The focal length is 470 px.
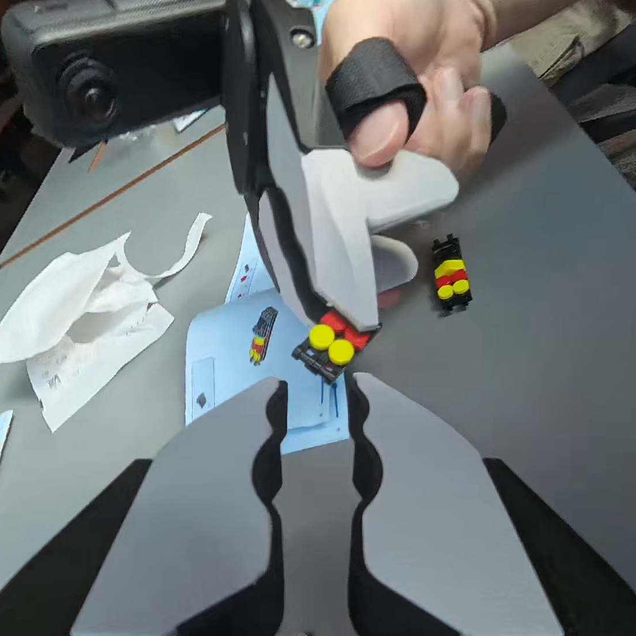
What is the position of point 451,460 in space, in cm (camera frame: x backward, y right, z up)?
(-8.9, 2.7, -2.9)

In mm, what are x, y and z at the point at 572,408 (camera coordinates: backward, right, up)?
(-192, 107, -40)

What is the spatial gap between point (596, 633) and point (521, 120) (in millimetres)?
354

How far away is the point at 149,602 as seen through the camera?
59 mm

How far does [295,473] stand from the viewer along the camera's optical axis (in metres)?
0.235

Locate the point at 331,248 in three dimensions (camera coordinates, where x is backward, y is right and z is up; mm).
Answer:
(-154, 4, 19)

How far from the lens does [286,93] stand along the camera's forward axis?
0.167 metres

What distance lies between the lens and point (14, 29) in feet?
0.619

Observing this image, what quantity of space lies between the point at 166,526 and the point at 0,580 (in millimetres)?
319

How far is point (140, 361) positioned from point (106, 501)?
32.4cm

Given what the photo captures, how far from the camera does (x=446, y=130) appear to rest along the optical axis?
8.36 inches

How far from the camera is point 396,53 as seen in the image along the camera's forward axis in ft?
0.593

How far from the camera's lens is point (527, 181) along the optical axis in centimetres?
30.4

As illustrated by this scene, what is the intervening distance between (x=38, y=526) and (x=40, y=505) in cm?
1.9

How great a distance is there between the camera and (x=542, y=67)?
79.3 cm

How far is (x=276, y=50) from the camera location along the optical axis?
0.565 feet

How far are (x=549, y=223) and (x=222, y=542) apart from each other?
26.1 cm
